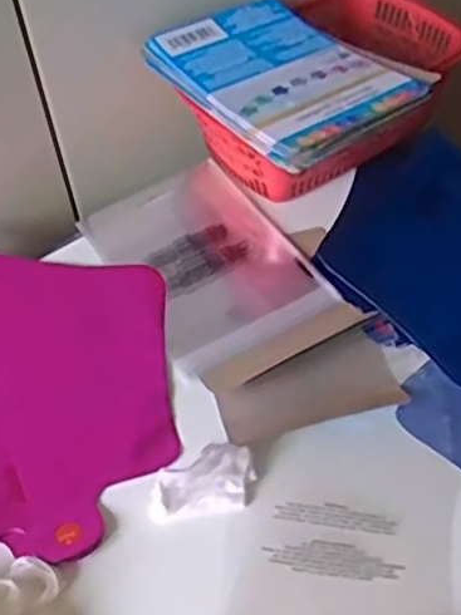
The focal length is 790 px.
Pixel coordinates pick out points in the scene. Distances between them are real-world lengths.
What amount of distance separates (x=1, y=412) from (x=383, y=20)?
46.0 cm

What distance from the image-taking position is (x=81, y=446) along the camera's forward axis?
490 mm

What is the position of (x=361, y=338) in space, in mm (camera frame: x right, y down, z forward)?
(88, 21, 533)

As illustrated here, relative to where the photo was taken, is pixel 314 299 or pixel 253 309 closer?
pixel 314 299

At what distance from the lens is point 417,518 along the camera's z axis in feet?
1.453

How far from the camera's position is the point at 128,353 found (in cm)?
53.4

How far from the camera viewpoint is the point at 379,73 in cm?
56.8

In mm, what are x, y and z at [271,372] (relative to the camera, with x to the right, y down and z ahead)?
(27, 43, 517)

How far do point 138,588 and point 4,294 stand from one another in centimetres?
25.2

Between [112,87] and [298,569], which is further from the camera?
[112,87]

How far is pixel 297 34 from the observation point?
24.15 inches

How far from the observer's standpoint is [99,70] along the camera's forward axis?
0.712 meters

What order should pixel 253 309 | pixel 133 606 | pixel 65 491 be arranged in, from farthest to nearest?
pixel 253 309 → pixel 65 491 → pixel 133 606

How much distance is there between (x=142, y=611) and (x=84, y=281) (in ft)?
0.814

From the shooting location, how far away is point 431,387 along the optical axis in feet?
1.641

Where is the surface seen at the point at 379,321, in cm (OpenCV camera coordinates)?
(10.1, 1.0, 53.7)

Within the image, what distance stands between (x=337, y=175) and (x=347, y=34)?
14.9cm

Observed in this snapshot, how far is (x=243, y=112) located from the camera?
54.4 centimetres

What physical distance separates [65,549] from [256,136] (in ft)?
0.937

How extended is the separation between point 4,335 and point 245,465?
0.675 ft

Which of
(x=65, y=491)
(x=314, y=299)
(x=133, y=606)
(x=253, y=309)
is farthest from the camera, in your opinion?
(x=253, y=309)

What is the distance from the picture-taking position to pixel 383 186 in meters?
0.636

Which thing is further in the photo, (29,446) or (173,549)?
(29,446)
